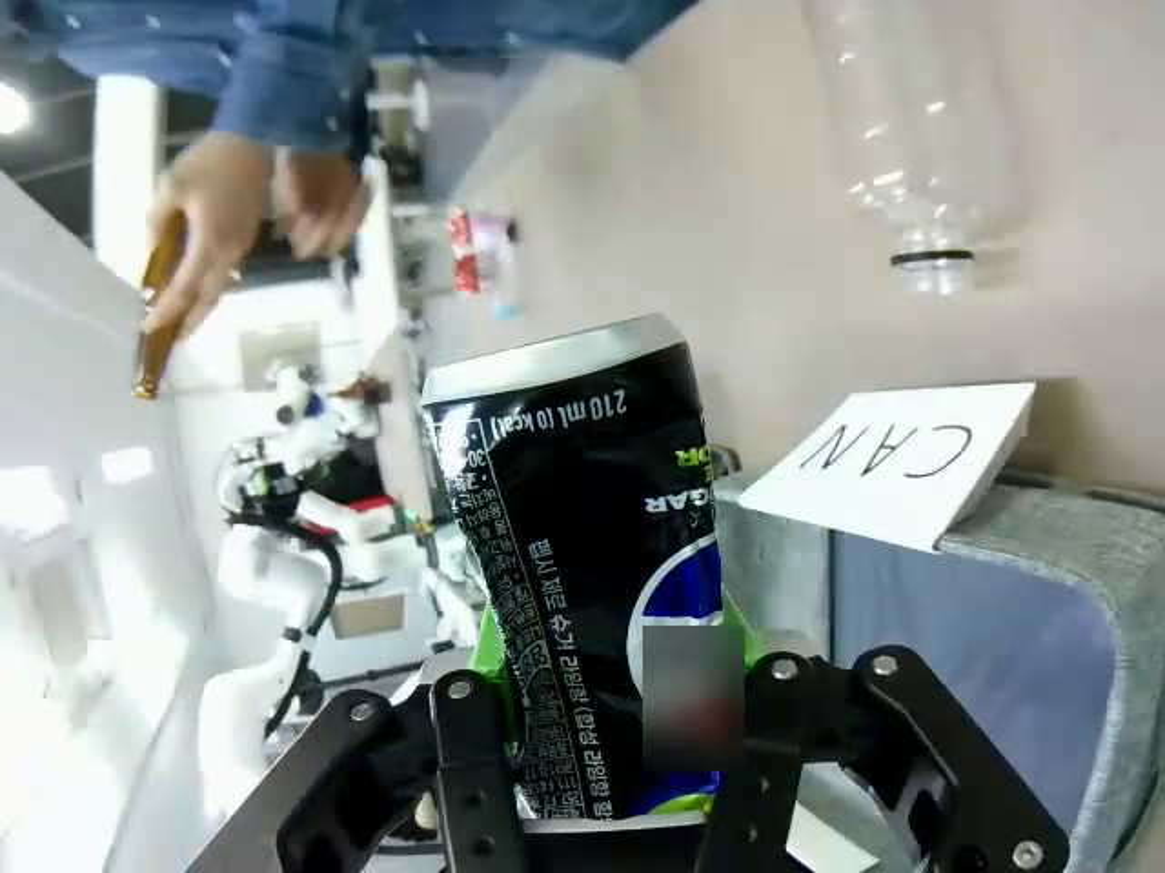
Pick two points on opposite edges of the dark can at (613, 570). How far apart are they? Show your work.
True size ≈ 4.1 cm
Opposite edges: (490, 601), (716, 545)
Size in the image = √((716 - 490)² + (601 - 545)²) = 233 px
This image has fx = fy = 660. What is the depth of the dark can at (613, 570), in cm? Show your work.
Depth = focal length × true size / size in the image = 660 × 4.1 / 233 = 11.6 cm
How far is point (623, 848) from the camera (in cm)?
7.9
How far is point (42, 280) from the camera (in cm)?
265.6
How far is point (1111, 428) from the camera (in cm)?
23.1
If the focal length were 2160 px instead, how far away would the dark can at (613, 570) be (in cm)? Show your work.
Depth = focal length × true size / size in the image = 2160 × 4.1 / 233 = 38.0 cm
